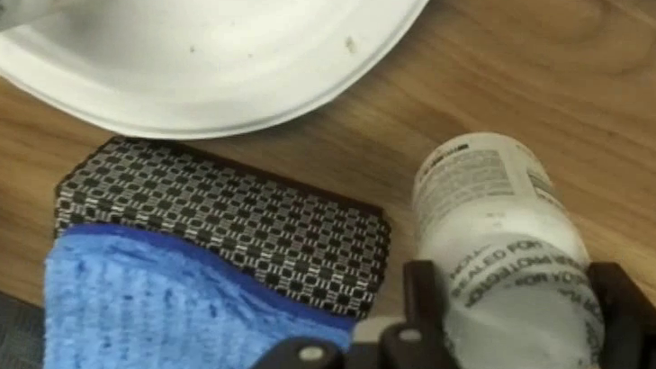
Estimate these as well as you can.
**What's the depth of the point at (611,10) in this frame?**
The point at (611,10) is at a depth of 23.0 centimeters.

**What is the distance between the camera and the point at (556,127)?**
The point at (556,127) lies at roughly 25.3 centimeters from the camera.

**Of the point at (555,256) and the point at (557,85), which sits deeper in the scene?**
Looking at the point at (555,256) and the point at (557,85), the one further back is the point at (557,85).

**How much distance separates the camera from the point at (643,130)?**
The point at (643,130) is at a depth of 24.7 centimeters.

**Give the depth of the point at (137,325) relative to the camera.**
The point at (137,325) has a depth from the camera of 22.4 centimeters.

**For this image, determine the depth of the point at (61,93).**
From the look of it, the point at (61,93) is 25.9 centimeters from the camera.

